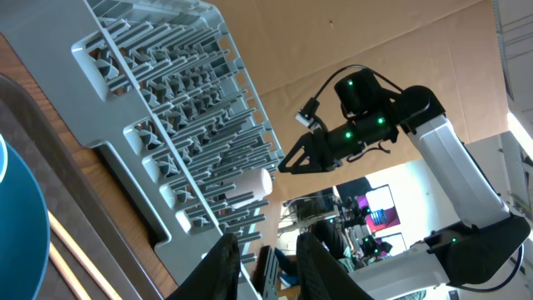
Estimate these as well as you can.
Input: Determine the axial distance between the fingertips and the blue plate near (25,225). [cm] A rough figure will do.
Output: approx. 9cm
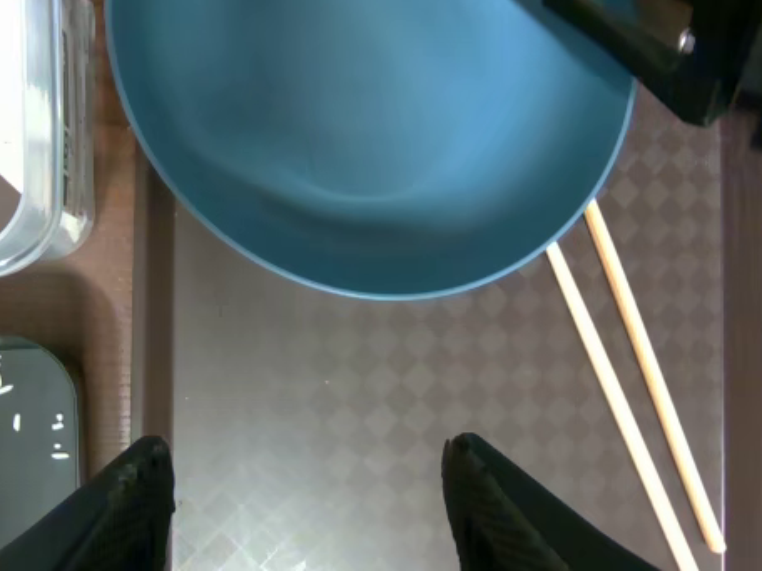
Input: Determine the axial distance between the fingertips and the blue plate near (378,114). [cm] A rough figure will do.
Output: approx. 18cm
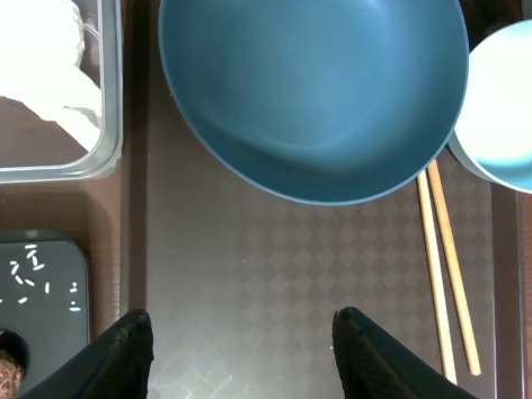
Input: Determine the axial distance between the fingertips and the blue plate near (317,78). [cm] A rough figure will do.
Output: approx. 21cm
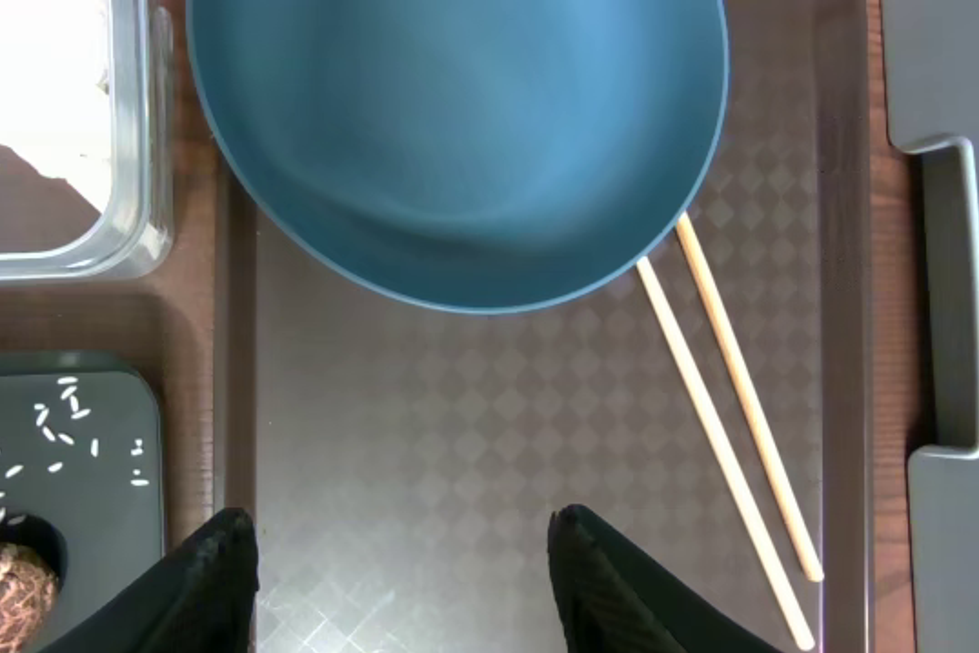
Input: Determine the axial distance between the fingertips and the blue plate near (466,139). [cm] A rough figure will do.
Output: approx. 20cm
